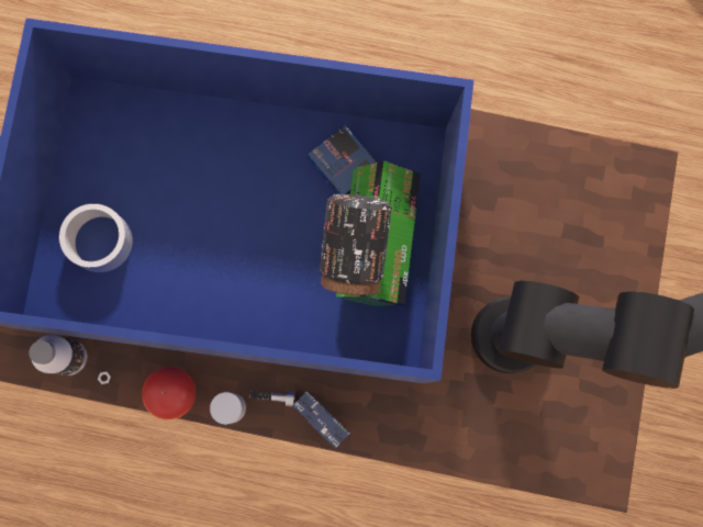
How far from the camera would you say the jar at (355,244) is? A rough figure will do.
1.0 meters
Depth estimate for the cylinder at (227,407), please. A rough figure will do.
1.1 meters
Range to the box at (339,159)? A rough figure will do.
1.2 meters
